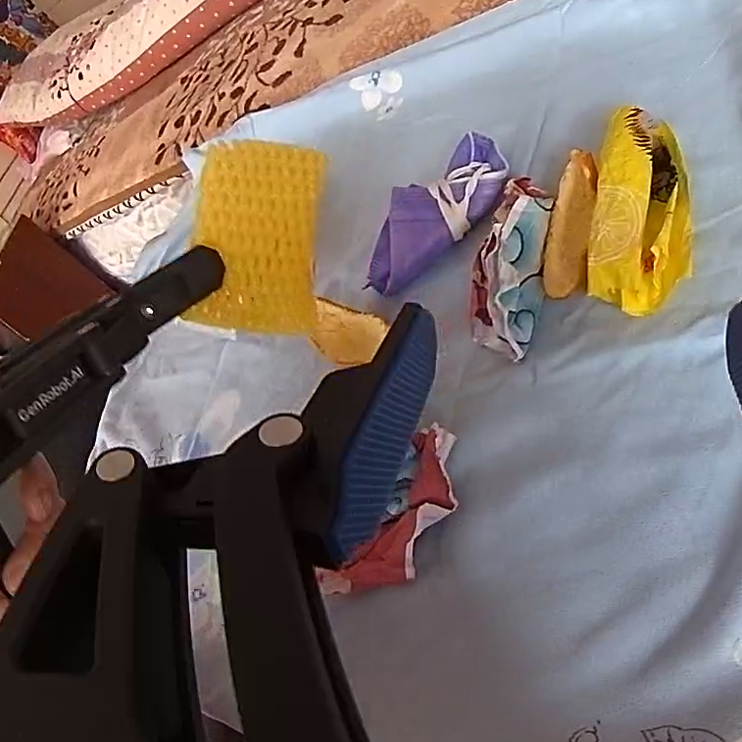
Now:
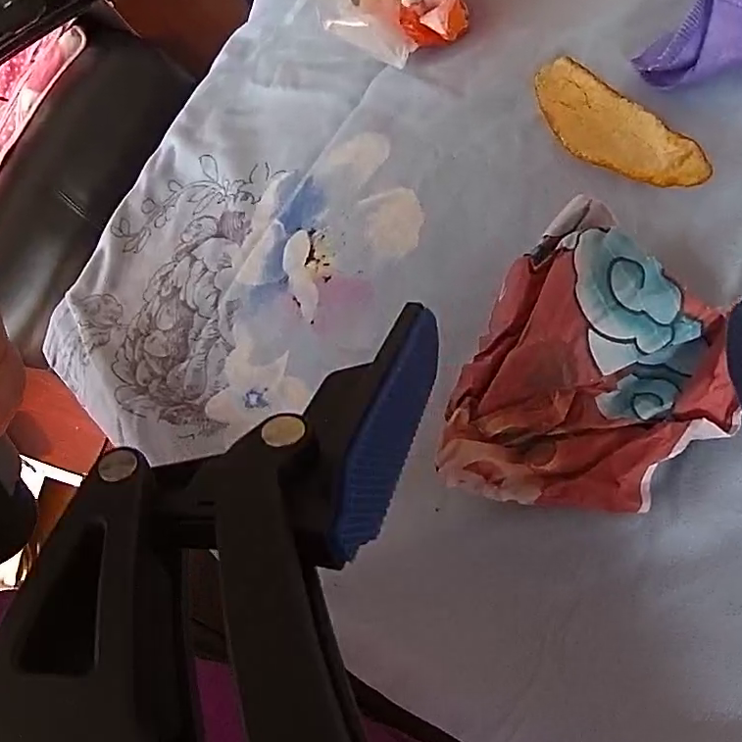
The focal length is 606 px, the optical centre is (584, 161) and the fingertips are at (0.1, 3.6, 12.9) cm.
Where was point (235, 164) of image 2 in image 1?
[149, 440]
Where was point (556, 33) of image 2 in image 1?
[321, 280]
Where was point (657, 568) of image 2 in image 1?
[440, 617]
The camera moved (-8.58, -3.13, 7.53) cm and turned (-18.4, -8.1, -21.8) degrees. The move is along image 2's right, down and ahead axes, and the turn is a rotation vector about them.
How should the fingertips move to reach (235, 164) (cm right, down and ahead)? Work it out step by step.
Same point in image 1: (149, 440)
Lens distortion: too large to triangulate
Estimated depth: about 27.0 cm
Right of the camera: about -17.7 cm
Down from the camera: about 0.2 cm
Offset = (right, down, depth) - fingertips = (-17.7, 0.2, 27.0) - (0.1, 3.6, 12.9) = (-17.8, -3.4, 14.1) cm
Between the fingers? no
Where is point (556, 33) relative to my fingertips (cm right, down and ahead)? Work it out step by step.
Same point in image 1: (321, 280)
Lens distortion: too large to triangulate
Estimated depth: about 25.6 cm
Right of the camera = (x - centre x) * depth / focal length = (556 - 584) * 25.6 / 606 = -1.2 cm
Down from the camera = (y - centre y) * depth / focal length = (33 - 161) * 25.6 / 606 = -5.4 cm
Offset = (right, down, depth) - fingertips = (-1.2, -5.4, 25.6) - (0.1, 3.6, 12.9) = (-1.3, -9.0, 12.7) cm
Between the fingers? no
